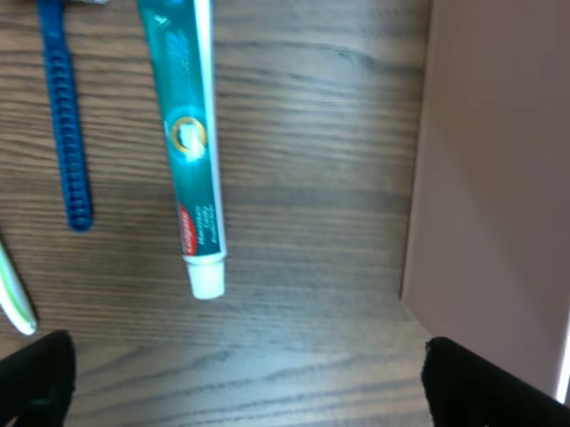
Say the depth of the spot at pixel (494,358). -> approximately 13.0 cm
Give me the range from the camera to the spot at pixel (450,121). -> approximately 16.2 cm
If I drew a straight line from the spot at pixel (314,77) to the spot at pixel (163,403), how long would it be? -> approximately 19.2 cm
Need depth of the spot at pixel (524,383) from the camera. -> approximately 7.3 cm
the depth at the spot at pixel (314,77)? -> approximately 18.2 cm
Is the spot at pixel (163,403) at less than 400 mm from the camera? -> yes
